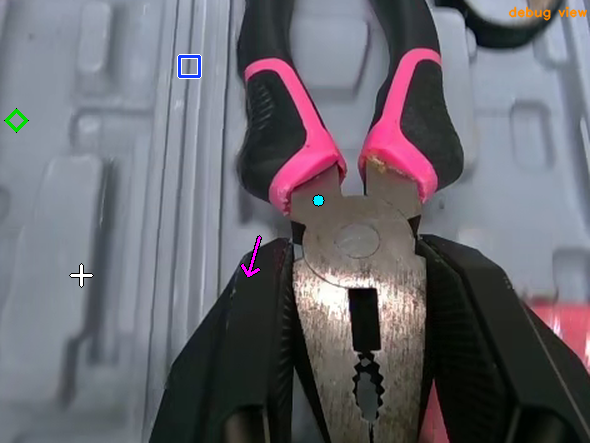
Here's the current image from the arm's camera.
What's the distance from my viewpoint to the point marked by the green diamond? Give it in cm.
14.4 cm.

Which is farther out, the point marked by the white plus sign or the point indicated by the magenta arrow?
The point marked by the white plus sign.

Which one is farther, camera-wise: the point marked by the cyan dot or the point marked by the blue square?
The point marked by the blue square.

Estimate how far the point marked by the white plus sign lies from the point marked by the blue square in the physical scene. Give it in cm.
6.7 cm.

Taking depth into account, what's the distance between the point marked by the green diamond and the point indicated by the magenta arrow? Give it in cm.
10.7 cm.

